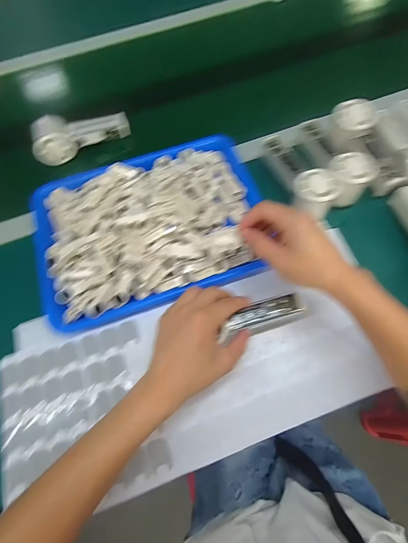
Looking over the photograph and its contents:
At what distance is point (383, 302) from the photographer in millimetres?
262

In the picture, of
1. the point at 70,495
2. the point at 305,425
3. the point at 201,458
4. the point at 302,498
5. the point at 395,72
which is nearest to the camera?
the point at 70,495

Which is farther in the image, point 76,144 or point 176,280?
point 76,144

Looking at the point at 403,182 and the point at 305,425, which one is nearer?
the point at 403,182

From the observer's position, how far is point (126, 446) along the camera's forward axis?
25.0 cm

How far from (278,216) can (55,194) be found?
13.80 inches

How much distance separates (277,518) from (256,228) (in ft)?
1.27

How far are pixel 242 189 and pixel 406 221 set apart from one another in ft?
0.79

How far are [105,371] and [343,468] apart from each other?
1.272 feet

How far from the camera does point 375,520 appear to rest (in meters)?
0.37

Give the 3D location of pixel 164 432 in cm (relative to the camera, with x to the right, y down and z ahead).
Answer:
(-4.7, 19.3, 32.7)

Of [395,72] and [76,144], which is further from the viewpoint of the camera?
[395,72]

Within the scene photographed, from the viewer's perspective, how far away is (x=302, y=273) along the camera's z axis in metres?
0.28

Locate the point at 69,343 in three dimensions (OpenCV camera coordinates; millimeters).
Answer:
(-178, 95, 364)

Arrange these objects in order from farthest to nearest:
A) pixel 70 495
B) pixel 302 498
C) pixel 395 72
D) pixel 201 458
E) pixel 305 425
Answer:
pixel 395 72, pixel 305 425, pixel 302 498, pixel 201 458, pixel 70 495

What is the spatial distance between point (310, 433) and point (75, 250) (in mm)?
463

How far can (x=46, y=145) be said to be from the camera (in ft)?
1.51

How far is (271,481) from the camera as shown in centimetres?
41.6

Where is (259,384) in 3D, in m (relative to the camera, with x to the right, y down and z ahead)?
(0.068, 0.139, 0.338)

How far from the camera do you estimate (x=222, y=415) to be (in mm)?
327

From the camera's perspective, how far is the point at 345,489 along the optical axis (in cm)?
40.4

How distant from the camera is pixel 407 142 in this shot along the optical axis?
433 mm

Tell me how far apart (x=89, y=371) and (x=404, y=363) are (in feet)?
1.17
